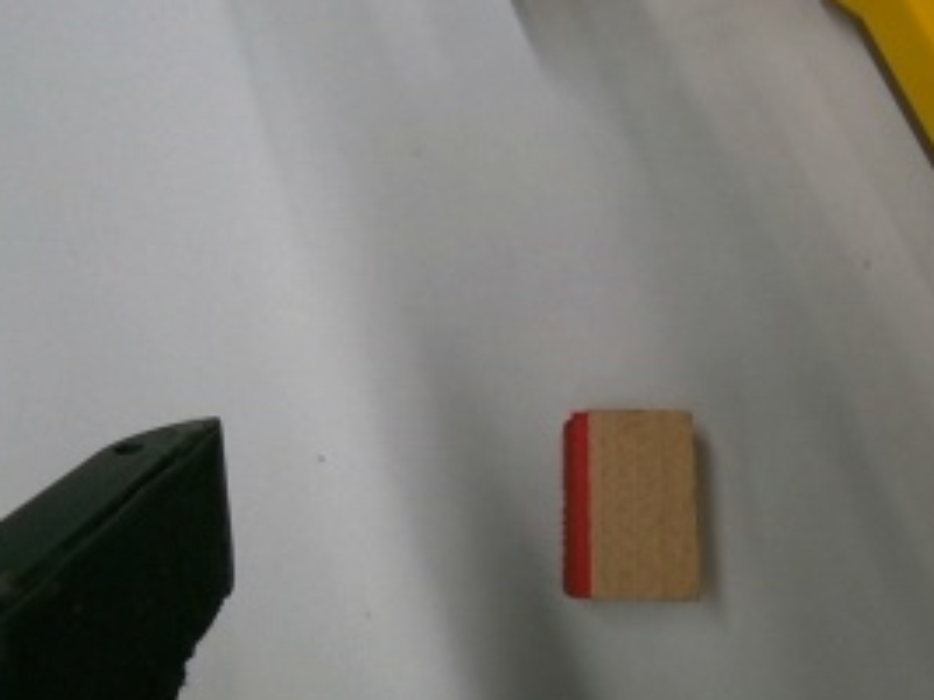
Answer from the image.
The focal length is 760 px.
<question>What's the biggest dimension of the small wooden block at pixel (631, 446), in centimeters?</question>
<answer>close to 3.4 cm</answer>
